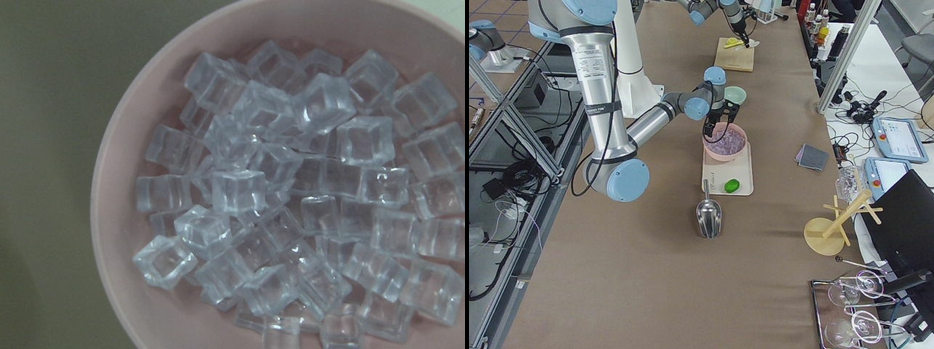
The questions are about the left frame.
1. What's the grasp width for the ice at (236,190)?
29 mm
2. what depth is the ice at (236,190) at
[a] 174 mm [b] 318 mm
a
